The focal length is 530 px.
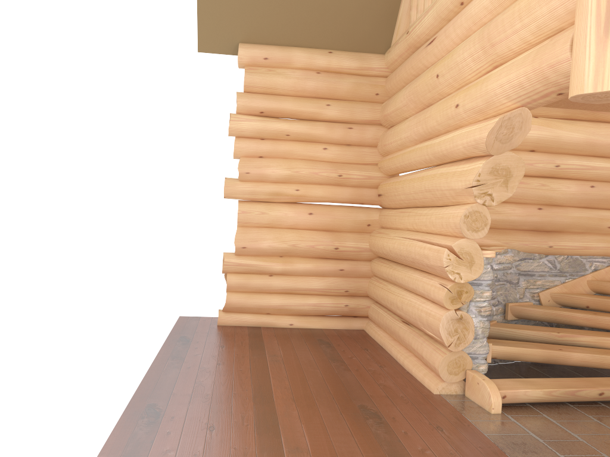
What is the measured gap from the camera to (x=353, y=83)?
27.0 feet

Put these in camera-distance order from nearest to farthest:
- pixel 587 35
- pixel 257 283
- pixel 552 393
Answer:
pixel 587 35 → pixel 552 393 → pixel 257 283

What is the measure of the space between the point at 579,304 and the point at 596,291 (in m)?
0.42

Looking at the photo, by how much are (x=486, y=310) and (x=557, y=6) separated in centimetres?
302

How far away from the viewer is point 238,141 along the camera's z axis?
8140 millimetres

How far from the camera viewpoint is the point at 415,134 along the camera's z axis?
21.7 feet

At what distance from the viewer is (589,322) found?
251 inches

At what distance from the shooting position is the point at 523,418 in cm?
488

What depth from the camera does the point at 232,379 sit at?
5603 millimetres

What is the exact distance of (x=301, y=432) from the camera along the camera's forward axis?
4.32 m

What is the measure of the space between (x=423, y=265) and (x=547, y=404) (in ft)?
6.13

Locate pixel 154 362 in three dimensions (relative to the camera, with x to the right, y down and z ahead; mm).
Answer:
(-1727, 1542, 6065)

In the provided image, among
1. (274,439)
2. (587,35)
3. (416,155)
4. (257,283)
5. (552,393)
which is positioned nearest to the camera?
(587,35)

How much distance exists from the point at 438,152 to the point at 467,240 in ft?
3.59

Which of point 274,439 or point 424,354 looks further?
point 424,354

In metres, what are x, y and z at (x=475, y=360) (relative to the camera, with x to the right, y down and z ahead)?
(1.78, 1.39, 5.54)

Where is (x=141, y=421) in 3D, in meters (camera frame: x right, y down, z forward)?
(-1.35, 1.60, 4.37)

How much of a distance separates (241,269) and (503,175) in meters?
4.46

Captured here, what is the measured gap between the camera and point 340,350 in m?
7.07

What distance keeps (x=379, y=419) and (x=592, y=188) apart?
172 inches

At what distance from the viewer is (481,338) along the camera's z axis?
551 centimetres

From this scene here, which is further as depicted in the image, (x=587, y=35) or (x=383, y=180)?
(x=383, y=180)

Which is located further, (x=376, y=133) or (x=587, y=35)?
(x=376, y=133)
